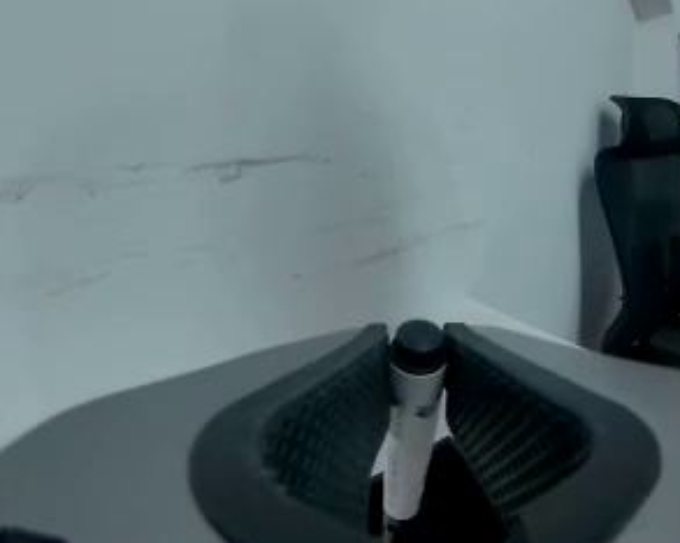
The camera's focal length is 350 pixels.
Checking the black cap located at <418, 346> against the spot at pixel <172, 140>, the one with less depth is the black cap located at <418, 346>.
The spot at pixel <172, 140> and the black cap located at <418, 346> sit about 32 centimeters from each other.
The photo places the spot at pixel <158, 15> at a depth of 27 centimeters.
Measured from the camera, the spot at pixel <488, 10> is 44 centimeters away.
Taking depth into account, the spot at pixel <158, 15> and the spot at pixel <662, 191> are 116 centimeters apart.
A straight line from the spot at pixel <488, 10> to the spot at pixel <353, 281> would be 50 centimeters long.
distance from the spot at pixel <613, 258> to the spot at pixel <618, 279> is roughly 14 centimeters
